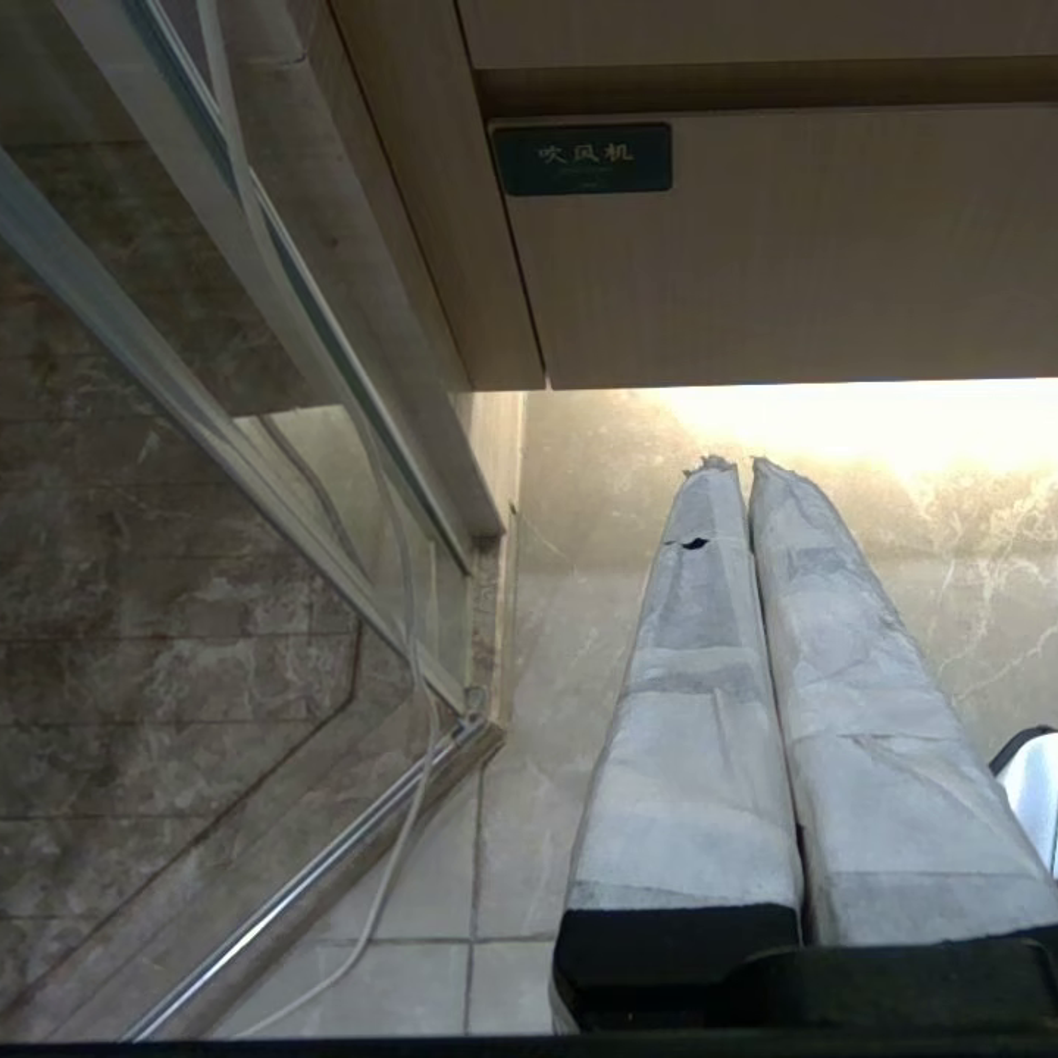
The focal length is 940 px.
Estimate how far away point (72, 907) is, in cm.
69.7
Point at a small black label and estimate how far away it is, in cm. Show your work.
Position in the image: (559, 159)
Opposite edges: (496, 162), (669, 157)
Size in pixels = √((669 − 496)² + (162 − 157)²) = 173 px
Actual size ≈ 9.3 cm
Distance from the camera = focal length × actual size ÷ size in pixels = 940 × 9.3 ÷ 173 = 50.5 cm
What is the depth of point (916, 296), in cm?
62.2
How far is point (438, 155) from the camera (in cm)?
49.6
